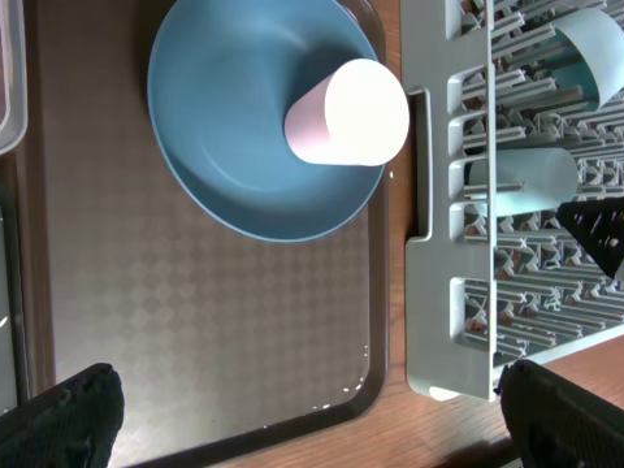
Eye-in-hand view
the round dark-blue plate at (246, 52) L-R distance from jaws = 5.1 cm to the left
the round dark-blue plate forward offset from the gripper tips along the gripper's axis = 30.4 cm
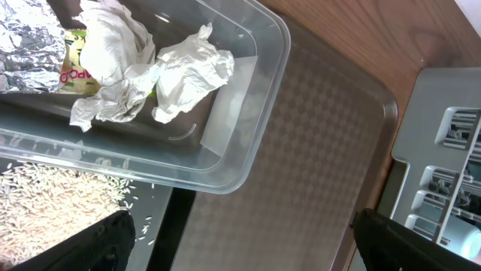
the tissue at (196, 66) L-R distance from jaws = 3.4 cm to the left
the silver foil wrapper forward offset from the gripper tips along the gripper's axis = 11.5 cm
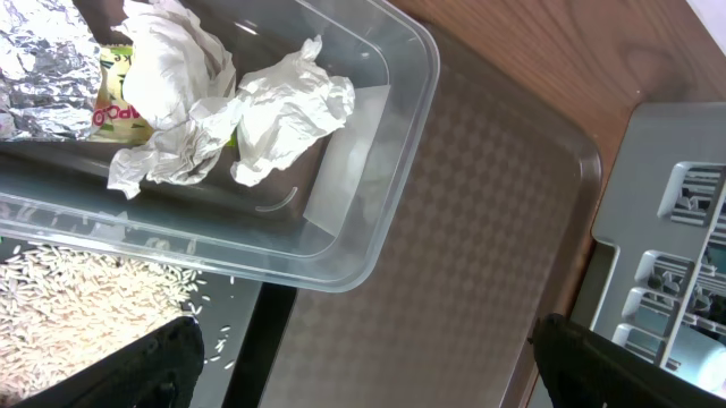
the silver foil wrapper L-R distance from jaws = 14.8 cm to the left
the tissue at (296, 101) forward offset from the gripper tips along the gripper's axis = 11.8 cm
